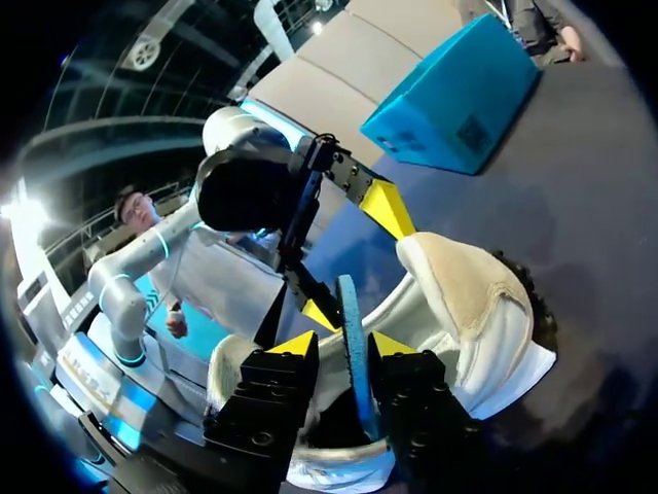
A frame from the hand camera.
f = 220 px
Looking through the camera, the blue insole near (350, 303) is about 9 centimetres away.
The vector from the blue insole near (350, 303) to the surface at (393, 316) has a length of 5 centimetres.
In the real scene, the surface at (282, 332) and the surface at (425, 315) are separated by 57 centimetres, point to point.
Comparing how far the surface at (360, 306) and the surface at (492, 245) are from the camera, the farther is the surface at (360, 306).
A string stretched from the surface at (296, 236) to the surface at (360, 306) would measure 18 centimetres.
Of the surface at (425, 315) and the surface at (296, 236), nearest the camera position is the surface at (425, 315).
The segment joining the surface at (492, 245) and the surface at (195, 106) has a length of 617 centimetres.
